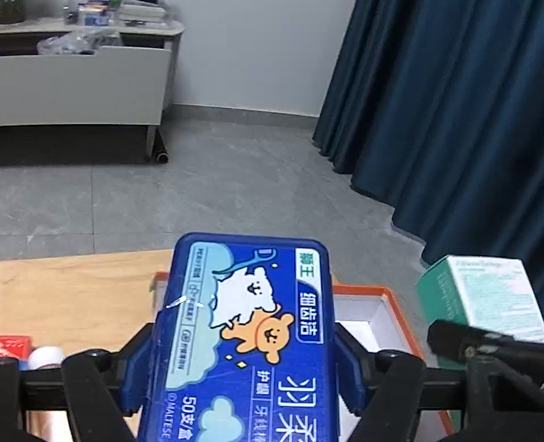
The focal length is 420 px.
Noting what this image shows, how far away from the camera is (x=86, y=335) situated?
33.3 cm

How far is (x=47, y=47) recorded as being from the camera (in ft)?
3.218

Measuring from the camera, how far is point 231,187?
1.383 metres

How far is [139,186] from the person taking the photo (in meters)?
1.258

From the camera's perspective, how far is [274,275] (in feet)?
0.481

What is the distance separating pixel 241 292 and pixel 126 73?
1103 mm

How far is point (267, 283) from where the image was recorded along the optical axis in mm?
144

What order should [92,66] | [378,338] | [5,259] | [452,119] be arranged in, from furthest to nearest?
[452,119]
[92,66]
[5,259]
[378,338]

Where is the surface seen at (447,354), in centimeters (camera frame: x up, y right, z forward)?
(-6.1, 8.3, 17.8)

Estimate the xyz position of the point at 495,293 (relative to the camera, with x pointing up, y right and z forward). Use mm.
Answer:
(-37, 118, 198)

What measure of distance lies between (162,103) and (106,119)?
0.172 meters

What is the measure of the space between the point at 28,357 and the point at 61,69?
0.967m

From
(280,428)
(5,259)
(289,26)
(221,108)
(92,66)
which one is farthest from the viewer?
(221,108)

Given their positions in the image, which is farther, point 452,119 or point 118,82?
point 452,119

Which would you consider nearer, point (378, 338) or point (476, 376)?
point (476, 376)

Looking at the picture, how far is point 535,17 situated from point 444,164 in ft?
1.837

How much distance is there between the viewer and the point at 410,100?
4.475 feet

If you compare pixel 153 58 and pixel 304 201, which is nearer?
pixel 153 58

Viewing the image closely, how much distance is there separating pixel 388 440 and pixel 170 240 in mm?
1060

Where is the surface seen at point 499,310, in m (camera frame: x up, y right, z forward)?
(-0.045, 0.118, 0.191)

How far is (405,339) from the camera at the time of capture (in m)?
0.367

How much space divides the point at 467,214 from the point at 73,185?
1.178m

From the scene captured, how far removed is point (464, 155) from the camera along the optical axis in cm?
118.0
